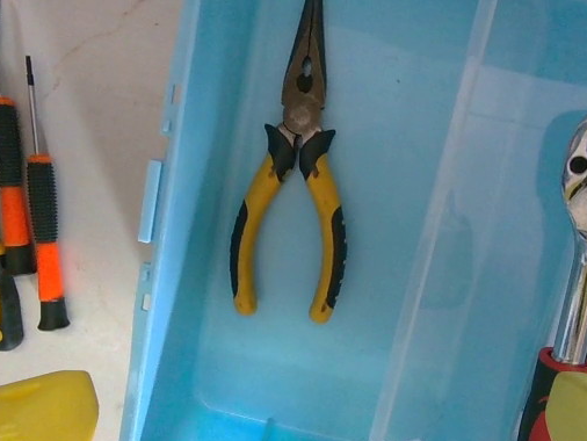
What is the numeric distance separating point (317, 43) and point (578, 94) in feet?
0.417

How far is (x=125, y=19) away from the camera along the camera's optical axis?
23.6 centimetres

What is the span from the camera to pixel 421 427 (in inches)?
9.59

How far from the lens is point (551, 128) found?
215 mm

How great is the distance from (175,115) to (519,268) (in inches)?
7.07

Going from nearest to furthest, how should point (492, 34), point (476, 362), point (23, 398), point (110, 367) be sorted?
point (23, 398), point (492, 34), point (476, 362), point (110, 367)

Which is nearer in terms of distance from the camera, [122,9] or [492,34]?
[492,34]

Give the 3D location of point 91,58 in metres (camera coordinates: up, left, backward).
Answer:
(0.084, 0.104, -0.241)

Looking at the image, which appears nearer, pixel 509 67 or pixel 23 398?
pixel 23 398

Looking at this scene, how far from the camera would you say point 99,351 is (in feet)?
0.870

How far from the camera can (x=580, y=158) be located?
0.451 feet

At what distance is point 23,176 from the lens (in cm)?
25.3

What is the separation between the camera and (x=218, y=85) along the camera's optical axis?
195 mm

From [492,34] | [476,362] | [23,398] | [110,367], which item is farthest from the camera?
[110,367]

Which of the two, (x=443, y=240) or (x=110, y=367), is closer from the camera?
(x=443, y=240)

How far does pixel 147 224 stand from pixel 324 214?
0.283 feet

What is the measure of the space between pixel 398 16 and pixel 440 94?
4.2 centimetres

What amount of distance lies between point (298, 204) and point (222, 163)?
43 mm

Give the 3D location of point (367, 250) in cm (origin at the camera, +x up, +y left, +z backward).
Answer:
(-1.5, -3.8, -23.4)

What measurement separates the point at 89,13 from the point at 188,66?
4.41 inches

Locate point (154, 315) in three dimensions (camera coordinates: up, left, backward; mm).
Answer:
(-37, 54, -181)

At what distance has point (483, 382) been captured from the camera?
0.236m

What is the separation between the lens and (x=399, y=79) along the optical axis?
221 mm
